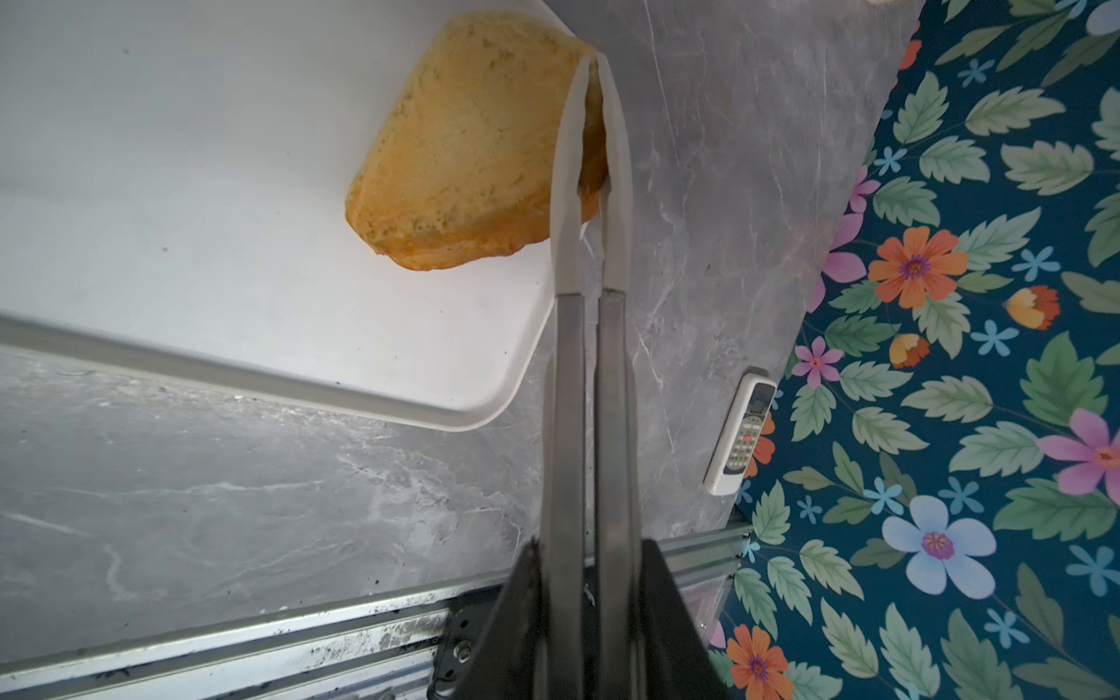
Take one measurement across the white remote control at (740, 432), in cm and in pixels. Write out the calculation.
Actual size ≈ 13.1 cm
Edge pixels: (717, 495), (762, 377)
Size in the image = √((762 − 717)² + (495 − 377)²) = 126 px
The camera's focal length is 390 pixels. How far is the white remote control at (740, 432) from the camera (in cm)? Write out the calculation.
Distance = focal length × actual size / size in the image = 390 × 13.1 / 126 = 40.5 cm
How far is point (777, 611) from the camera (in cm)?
50.1
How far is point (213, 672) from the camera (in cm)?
21.2
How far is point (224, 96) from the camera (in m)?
0.154
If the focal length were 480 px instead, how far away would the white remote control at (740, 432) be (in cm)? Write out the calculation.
Distance = focal length × actual size / size in the image = 480 × 13.1 / 126 = 49.9 cm
